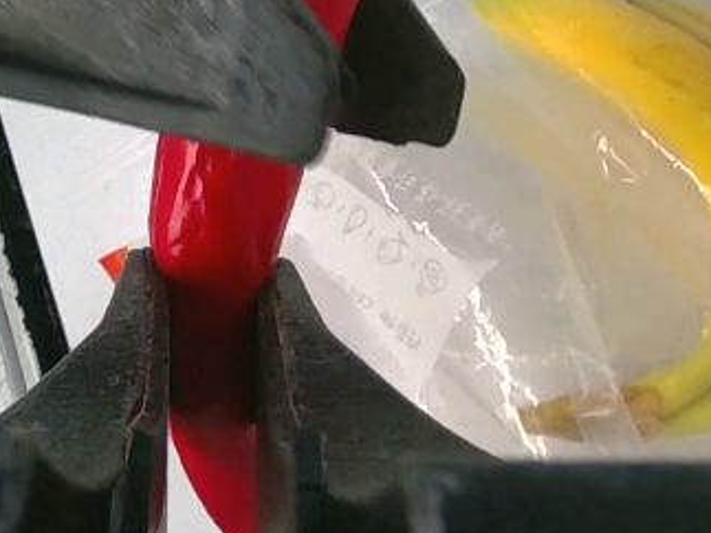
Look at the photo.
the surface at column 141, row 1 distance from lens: 9 cm
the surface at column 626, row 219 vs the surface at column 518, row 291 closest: the surface at column 518, row 291
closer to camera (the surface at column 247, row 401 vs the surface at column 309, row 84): the surface at column 309, row 84
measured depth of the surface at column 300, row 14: 9 cm
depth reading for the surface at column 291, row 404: 9 cm
